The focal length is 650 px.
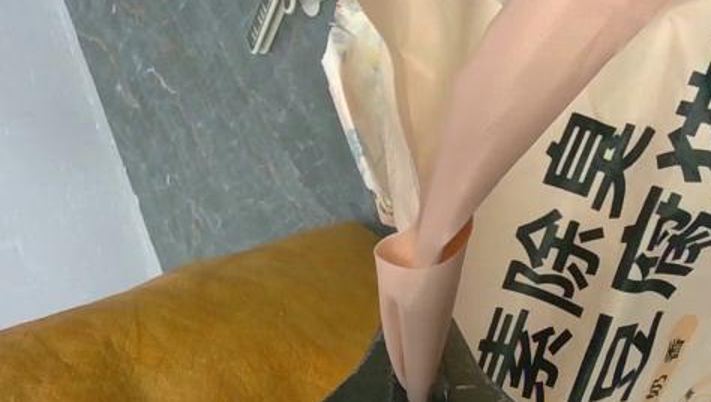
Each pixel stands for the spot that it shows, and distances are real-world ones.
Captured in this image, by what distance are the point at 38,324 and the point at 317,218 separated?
0.295 m

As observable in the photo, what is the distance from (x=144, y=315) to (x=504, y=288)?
126 mm

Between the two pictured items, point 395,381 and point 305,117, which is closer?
point 395,381

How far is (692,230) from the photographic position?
5.43 inches

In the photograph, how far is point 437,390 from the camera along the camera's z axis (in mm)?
94

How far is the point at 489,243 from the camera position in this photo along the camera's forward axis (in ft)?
0.434

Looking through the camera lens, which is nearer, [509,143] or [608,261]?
[509,143]

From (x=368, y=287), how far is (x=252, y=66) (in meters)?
0.249

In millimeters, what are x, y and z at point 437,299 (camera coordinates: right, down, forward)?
(12, 14, 94)

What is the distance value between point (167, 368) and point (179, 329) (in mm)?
16

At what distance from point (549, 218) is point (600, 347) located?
3.5 centimetres

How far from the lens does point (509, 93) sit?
0.269 feet

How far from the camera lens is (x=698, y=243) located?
14.0cm

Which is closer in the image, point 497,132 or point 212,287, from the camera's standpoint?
point 497,132

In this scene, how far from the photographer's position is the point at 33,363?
0.180m

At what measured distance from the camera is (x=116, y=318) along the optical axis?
0.678 feet

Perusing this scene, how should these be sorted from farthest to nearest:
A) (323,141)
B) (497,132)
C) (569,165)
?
(323,141) > (569,165) > (497,132)

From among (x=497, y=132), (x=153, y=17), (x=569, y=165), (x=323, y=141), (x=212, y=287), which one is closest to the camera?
(x=497, y=132)

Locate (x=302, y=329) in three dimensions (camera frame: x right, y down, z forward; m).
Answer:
(-0.018, 0.046, 0.233)

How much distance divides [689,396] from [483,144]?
12.0cm

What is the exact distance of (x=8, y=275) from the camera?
608 millimetres

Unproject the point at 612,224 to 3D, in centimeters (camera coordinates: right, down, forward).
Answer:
(5.6, 0.5, 13.6)

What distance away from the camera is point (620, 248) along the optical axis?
137 millimetres
